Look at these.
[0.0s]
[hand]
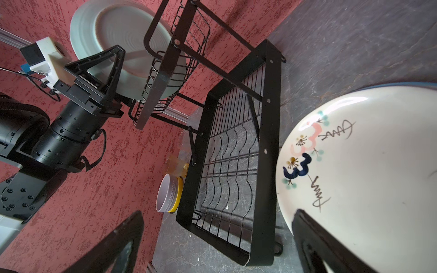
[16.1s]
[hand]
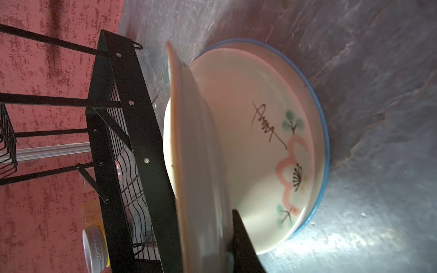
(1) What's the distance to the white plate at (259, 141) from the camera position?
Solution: About 5.6 inches.
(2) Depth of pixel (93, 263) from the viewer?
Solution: Pixel (93, 263) sits about 14.7 inches away.
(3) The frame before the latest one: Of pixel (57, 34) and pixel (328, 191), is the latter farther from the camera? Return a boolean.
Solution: false
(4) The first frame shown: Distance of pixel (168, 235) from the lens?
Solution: The depth is 24.3 inches.
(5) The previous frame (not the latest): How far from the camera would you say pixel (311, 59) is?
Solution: It's roughly 12.1 inches from the lens.
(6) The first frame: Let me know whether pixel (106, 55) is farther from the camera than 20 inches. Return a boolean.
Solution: false
